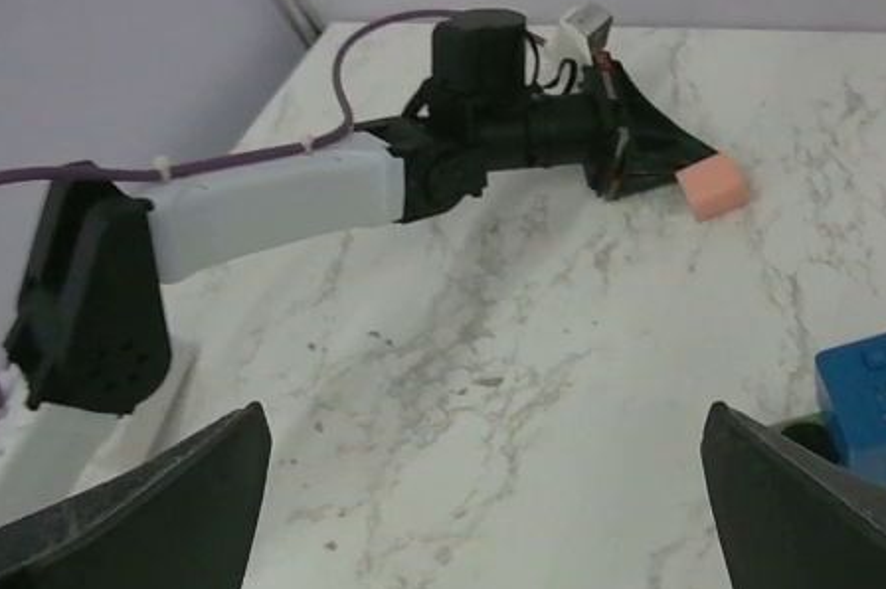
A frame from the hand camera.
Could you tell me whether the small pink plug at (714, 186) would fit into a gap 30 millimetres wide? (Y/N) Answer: N.
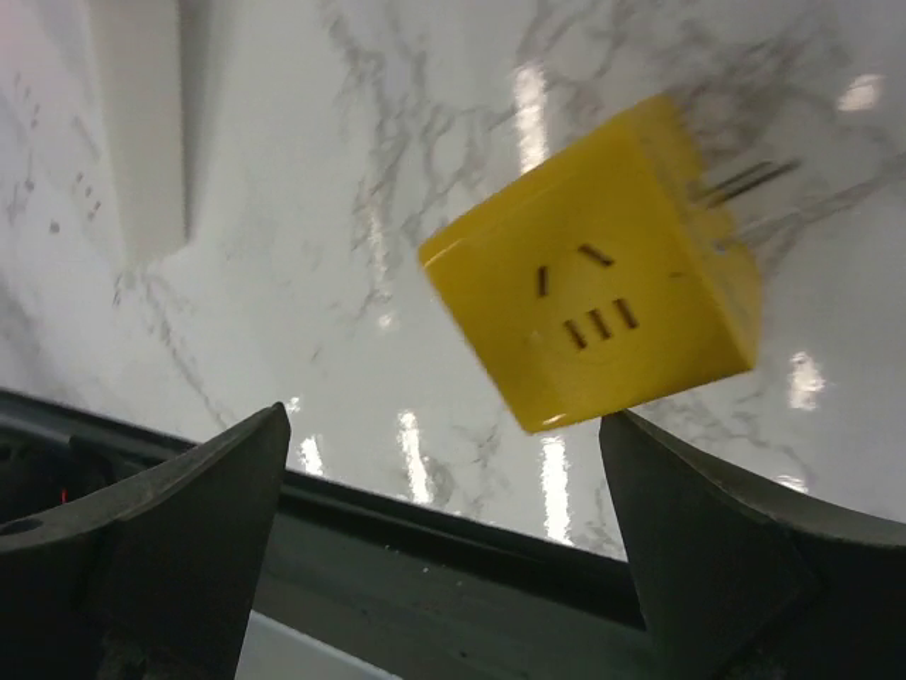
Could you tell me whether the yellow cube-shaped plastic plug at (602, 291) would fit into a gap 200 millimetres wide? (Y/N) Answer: Y.
